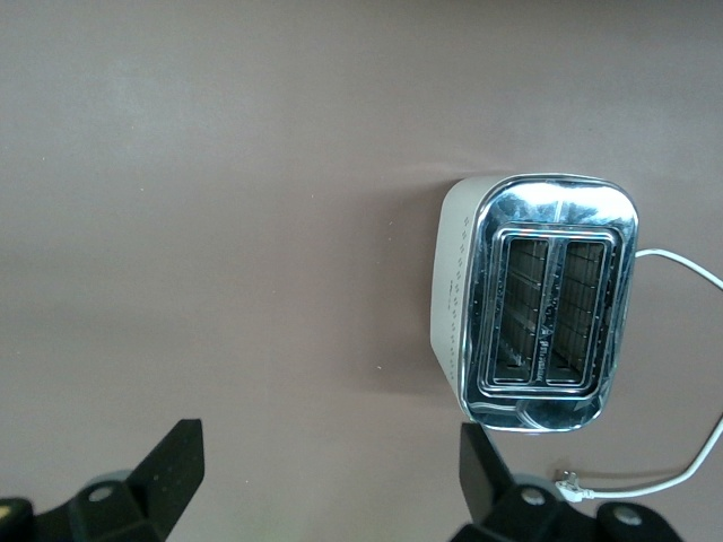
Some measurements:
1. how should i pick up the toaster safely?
unplugged and cool, by its sides
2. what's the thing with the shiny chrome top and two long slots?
a toaster
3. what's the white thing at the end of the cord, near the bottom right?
a power plug
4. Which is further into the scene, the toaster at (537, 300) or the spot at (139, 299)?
spot at (139, 299)
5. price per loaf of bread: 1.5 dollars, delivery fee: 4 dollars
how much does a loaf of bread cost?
a loaf of bread costs 1.5 dollars.
